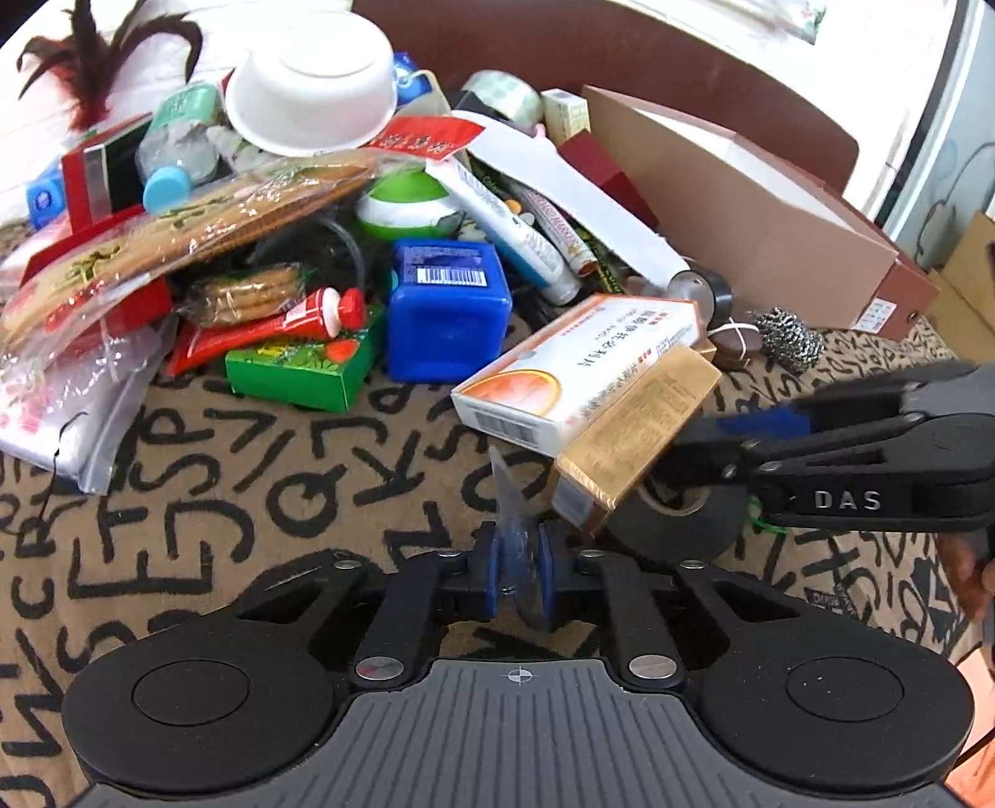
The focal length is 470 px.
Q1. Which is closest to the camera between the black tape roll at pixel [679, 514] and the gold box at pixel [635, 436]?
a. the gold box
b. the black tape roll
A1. a

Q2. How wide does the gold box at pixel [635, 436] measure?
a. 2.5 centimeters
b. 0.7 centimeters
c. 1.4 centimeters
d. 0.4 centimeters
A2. a

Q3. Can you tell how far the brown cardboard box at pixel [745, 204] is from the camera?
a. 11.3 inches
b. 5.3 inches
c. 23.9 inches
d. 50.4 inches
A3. a

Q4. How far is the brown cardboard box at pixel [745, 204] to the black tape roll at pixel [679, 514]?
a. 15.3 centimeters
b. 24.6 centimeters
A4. b

